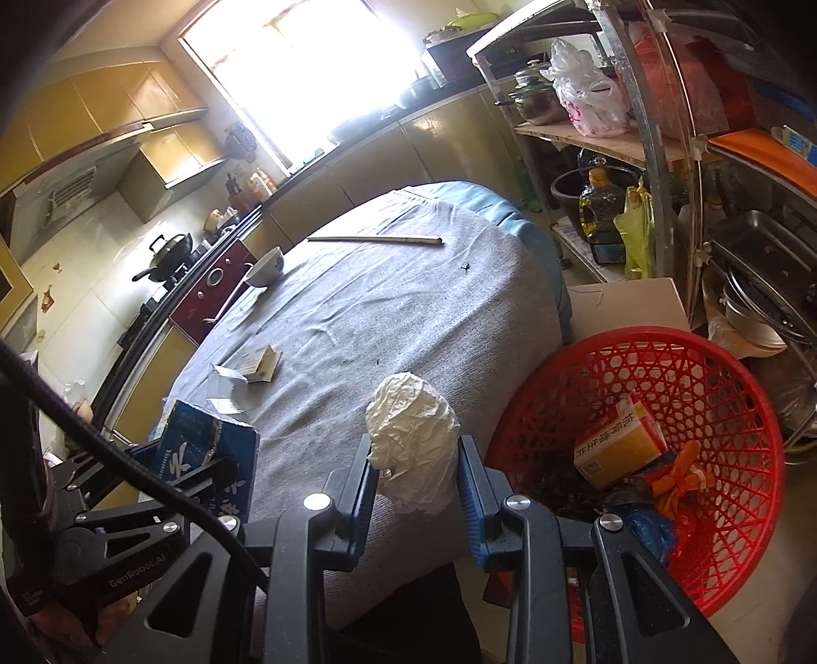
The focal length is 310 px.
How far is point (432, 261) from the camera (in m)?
0.345
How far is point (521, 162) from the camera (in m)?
1.283
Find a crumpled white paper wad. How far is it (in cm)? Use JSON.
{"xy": [412, 439], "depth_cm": 10.4}
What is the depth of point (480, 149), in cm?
127.8
